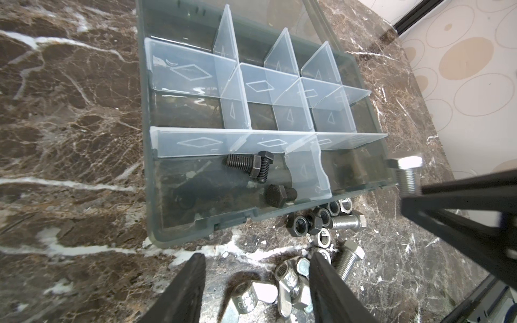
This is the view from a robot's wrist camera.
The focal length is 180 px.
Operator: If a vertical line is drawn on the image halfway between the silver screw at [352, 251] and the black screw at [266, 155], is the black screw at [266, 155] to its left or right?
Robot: left
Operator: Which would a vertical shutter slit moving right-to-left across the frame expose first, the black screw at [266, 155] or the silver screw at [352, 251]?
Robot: the silver screw
